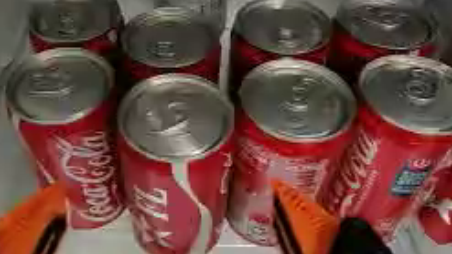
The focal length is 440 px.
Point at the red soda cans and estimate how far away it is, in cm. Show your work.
Location: (156, 192)
Edge pixels: (119, 168), (229, 168)
Span in the image = 229 - 119 = 110 px
Actual span ~ 5.0 cm
Depth = focal length * actual span / span in the image = 440 * 5.0 / 110 = 20.0 cm
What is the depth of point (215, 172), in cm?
19.5
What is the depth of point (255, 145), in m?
0.199
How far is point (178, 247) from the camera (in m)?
0.235
